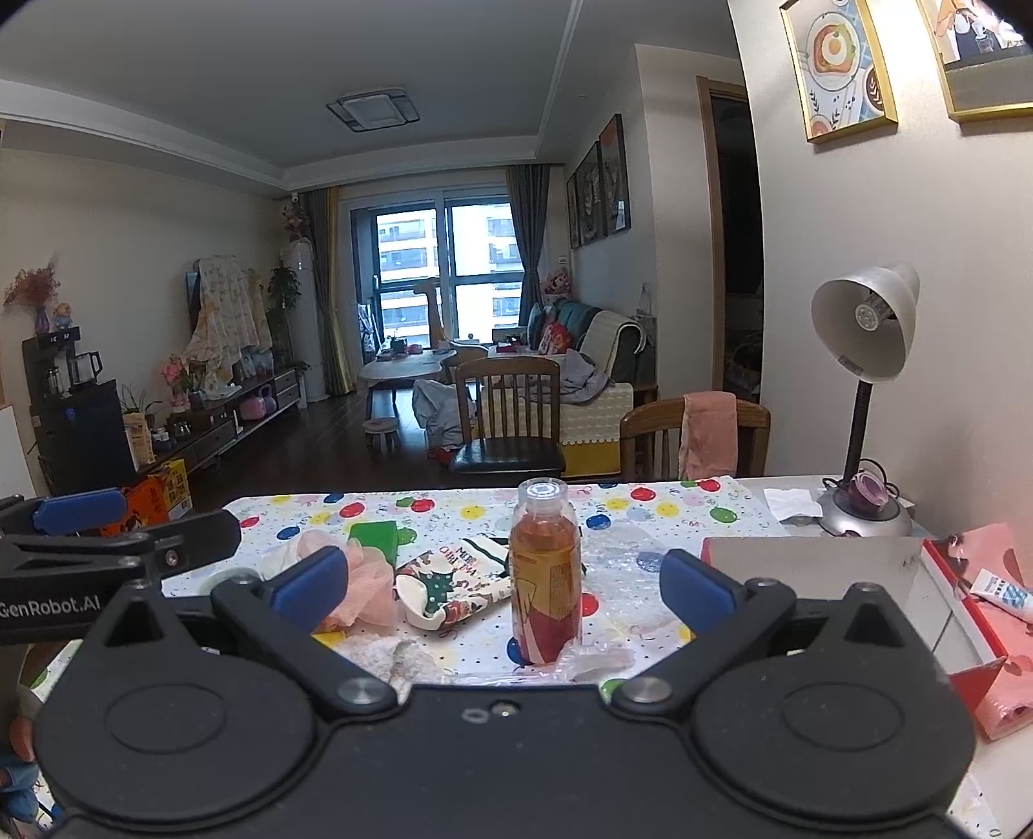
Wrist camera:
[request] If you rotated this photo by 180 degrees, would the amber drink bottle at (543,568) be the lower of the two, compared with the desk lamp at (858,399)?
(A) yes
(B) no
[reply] B
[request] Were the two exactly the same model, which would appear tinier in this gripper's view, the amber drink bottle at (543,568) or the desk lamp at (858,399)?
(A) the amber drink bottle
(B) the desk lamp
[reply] B
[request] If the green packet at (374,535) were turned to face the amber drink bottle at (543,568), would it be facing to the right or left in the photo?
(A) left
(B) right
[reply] B
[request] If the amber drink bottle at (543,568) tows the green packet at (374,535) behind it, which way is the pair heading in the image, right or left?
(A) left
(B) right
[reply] B
